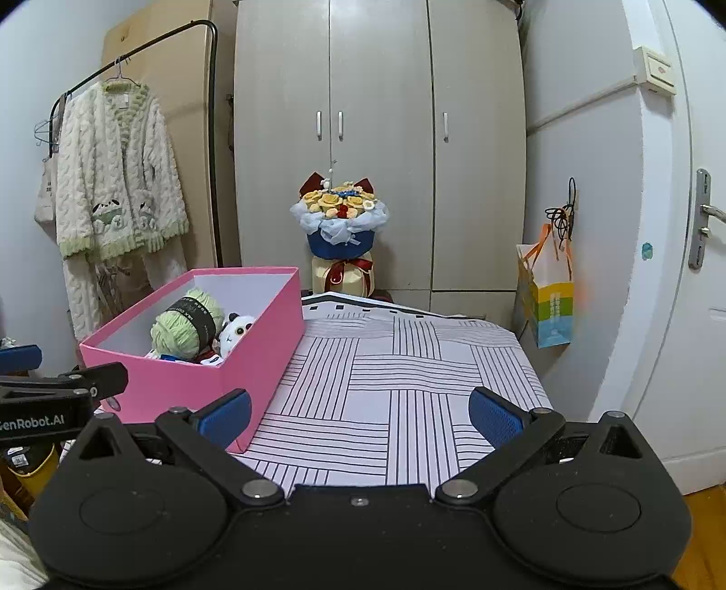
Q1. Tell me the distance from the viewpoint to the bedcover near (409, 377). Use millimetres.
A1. 441 mm.

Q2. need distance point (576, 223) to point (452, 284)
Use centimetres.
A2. 54.1 cm.

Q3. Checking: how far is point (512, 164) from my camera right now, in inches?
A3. 40.8 in.

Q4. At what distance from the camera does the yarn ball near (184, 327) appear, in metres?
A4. 0.384 m.

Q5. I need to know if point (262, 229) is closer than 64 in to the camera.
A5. Yes.

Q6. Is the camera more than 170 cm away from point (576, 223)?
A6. No.

